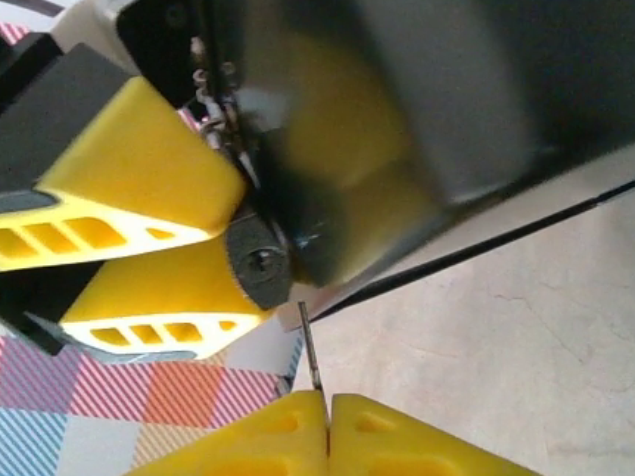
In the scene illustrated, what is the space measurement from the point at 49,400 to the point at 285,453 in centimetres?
73.3

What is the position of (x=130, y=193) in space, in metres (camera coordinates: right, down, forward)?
(-0.040, -0.010, 0.124)

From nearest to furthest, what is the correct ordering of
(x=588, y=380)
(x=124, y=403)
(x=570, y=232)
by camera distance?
(x=588, y=380)
(x=570, y=232)
(x=124, y=403)

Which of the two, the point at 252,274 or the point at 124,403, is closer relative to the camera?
the point at 252,274

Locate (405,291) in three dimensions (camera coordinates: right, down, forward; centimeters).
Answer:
(7.4, 4.4, 48.9)

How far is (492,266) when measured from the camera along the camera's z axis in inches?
14.92

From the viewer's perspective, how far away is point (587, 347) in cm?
29.3

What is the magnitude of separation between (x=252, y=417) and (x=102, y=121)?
0.080 metres

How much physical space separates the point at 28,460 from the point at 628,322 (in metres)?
0.709

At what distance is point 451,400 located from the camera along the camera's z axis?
39.5cm

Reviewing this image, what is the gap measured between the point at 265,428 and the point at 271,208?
0.071 metres

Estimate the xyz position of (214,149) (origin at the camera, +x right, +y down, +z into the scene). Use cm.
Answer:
(-2.5, -2.1, 13.8)

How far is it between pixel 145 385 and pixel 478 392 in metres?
0.493

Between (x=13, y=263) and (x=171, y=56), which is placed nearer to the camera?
(x=13, y=263)

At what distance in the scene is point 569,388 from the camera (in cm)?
29.9

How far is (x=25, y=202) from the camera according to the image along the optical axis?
0.124 metres

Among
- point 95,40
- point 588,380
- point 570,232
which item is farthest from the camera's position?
point 570,232

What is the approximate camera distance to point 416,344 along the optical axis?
455 millimetres

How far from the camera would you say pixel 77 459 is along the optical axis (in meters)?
0.734

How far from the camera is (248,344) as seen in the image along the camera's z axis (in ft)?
2.509

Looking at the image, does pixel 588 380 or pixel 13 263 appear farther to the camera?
pixel 588 380

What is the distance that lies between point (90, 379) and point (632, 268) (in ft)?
2.086

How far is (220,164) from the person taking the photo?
13.6 cm
